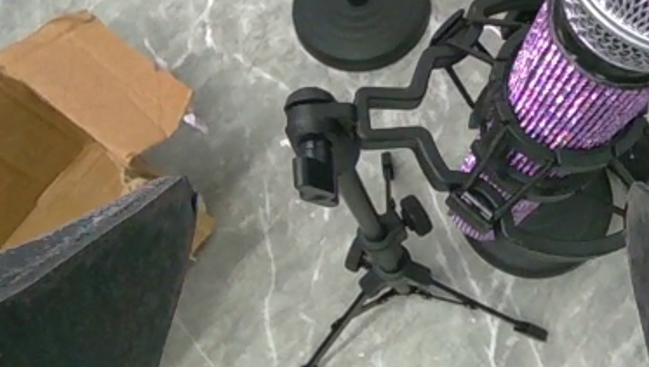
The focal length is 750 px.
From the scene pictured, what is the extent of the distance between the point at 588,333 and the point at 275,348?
0.694 ft

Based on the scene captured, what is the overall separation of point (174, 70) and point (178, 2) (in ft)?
0.21

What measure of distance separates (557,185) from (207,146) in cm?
37.5

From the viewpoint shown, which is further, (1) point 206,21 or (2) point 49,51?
(1) point 206,21

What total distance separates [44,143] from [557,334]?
0.38 m

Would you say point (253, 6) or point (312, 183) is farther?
point (253, 6)

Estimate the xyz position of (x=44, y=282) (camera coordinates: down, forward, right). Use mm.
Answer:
(12, 101, -34)

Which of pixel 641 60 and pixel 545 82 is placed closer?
pixel 641 60

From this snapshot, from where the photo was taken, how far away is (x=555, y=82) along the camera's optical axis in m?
0.20

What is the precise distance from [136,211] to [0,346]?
0.130 feet

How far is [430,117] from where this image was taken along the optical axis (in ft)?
1.84

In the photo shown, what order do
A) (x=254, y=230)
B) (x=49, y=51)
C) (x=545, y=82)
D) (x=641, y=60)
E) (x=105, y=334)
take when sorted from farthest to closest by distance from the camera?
(x=254, y=230), (x=49, y=51), (x=545, y=82), (x=641, y=60), (x=105, y=334)

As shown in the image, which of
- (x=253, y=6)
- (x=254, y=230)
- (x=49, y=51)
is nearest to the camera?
(x=49, y=51)

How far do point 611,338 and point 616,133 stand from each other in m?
0.31

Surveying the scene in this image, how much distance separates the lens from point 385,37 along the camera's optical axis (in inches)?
22.65

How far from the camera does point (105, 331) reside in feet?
0.39

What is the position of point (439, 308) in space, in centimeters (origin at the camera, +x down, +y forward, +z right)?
(8.5, 51.8, 8.0)

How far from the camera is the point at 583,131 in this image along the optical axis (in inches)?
8.47

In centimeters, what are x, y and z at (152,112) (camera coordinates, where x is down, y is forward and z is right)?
(-4.4, 46.7, -10.1)

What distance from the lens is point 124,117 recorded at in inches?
18.23

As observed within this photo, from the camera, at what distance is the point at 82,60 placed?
0.49 m

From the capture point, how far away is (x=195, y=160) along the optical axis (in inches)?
23.23

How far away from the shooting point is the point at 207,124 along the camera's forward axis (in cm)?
59.7
